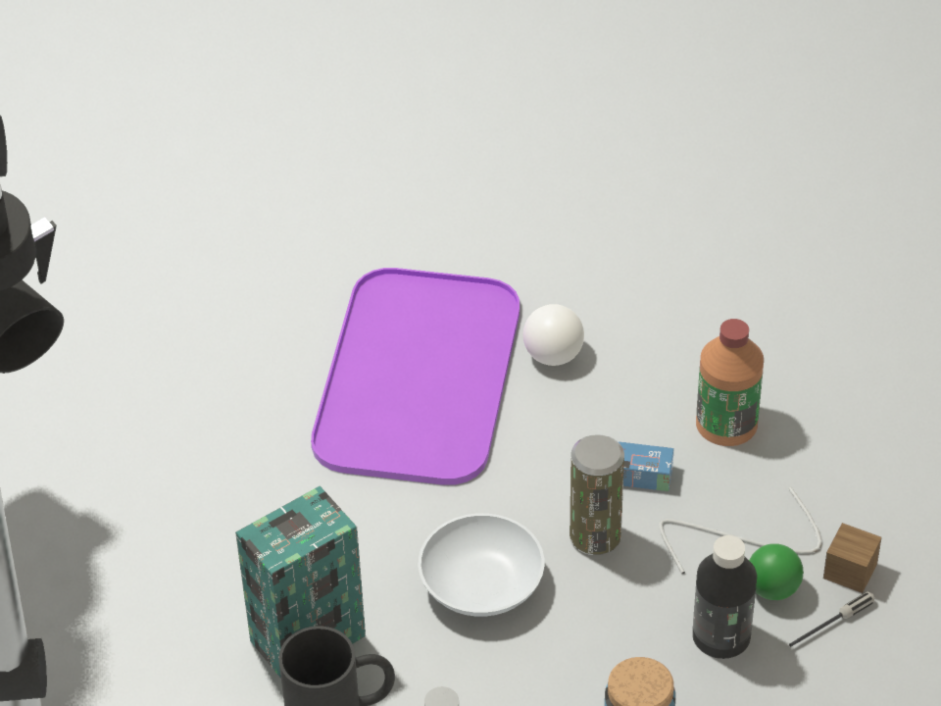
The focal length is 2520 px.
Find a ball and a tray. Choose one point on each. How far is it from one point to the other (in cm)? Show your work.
Ball: pixel (553, 334), depth: about 271.7 cm
Tray: pixel (417, 377), depth: about 275.3 cm
Difference across the image: about 15.4 cm
Depth difference = 275.3 - 271.7 = 3.6 cm
Distance = sqrt(difference across the image^2 + depth difference^2) = sqrt(15.4^2 + 3.6^2) = 15.8 cm
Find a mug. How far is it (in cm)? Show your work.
Pixel: (326, 670)
Edge pixels: (279, 666), (392, 666)
Apparent span = 392 - 279 = 113 px
Actual span: about 10.7 cm
Depth = focal length * actual span / apparent span = 2520 * 10.7 / 113 = 238.6 cm
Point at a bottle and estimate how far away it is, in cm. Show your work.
Pixel: (724, 600)
Edge pixels: (695, 594), (754, 599)
Apparent span = sqrt((754 - 695)^2 + (599 - 594)^2) = 59 px
Actual span: about 5.7 cm
Depth = focal length * actual span / apparent span = 2520 * 5.7 / 59 = 243.5 cm
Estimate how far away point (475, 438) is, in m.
2.69
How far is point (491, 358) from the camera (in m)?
2.77
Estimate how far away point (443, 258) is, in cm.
288.3
